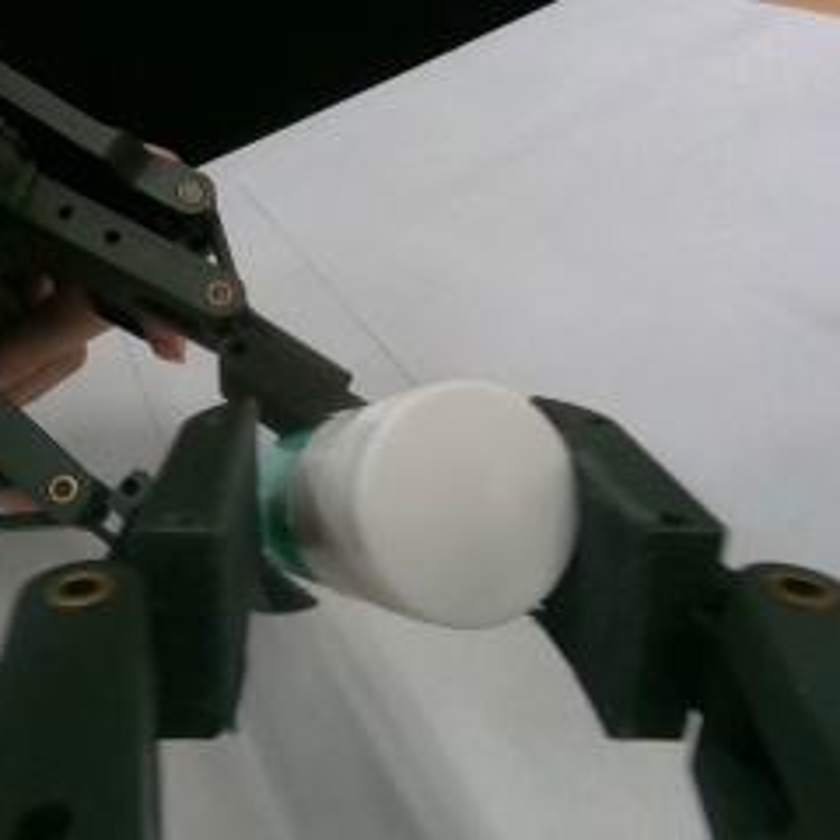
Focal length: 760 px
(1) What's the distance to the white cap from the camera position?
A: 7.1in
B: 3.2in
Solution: B: 3.2in
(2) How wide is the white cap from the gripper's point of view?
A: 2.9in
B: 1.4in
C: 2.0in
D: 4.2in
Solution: B: 1.4in
